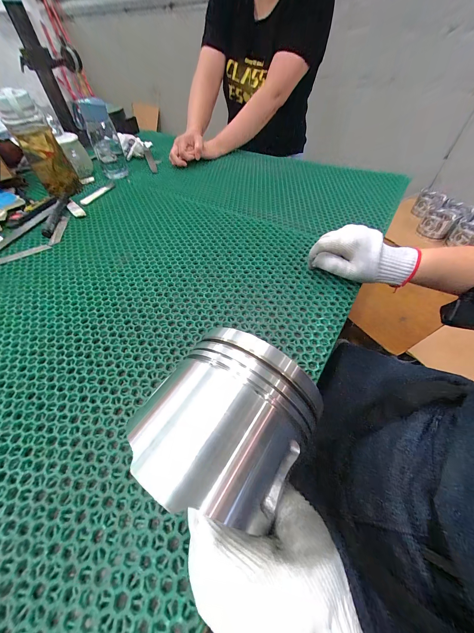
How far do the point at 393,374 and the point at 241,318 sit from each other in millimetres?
310

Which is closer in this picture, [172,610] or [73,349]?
[172,610]

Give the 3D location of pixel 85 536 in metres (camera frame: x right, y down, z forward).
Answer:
(-0.118, 0.171, 0.184)

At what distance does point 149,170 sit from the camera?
63.0cm

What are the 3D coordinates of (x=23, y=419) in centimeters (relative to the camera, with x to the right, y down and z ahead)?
(-21.6, 10.4, 23.8)

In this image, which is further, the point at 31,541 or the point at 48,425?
the point at 48,425

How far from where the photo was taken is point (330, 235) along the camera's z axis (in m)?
0.331

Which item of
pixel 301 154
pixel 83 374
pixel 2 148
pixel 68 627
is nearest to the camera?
pixel 68 627

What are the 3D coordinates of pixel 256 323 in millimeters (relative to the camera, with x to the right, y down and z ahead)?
(25, 9, 308)

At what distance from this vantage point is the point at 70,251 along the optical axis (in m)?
0.413

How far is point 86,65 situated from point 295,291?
2769 mm

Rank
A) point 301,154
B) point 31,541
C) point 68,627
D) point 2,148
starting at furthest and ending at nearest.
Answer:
point 301,154, point 2,148, point 31,541, point 68,627

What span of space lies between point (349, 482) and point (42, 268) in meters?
0.555

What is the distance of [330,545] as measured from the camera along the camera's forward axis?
124 millimetres

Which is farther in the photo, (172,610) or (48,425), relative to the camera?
(48,425)

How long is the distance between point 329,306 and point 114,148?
637 mm

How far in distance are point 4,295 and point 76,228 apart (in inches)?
7.02

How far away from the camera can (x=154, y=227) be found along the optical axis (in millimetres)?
455

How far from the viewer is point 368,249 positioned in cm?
31.1

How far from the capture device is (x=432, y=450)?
23.7cm

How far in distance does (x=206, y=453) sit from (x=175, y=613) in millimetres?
120

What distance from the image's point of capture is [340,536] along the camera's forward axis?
0.902 ft

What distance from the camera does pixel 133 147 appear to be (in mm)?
673
